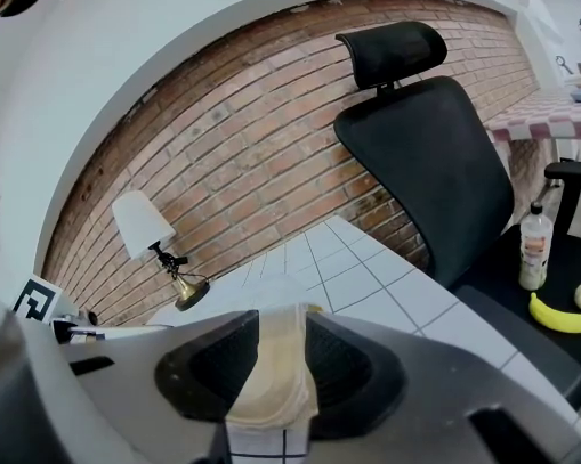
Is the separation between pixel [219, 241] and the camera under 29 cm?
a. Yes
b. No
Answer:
b. No
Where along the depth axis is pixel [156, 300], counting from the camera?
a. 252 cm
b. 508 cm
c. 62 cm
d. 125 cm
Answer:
c. 62 cm
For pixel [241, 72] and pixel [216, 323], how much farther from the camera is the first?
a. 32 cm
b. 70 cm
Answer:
a. 32 cm
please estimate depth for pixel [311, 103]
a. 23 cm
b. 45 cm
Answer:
b. 45 cm
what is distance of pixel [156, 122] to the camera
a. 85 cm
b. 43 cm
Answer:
b. 43 cm
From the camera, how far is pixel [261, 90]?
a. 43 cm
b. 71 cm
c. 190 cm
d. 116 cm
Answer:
a. 43 cm
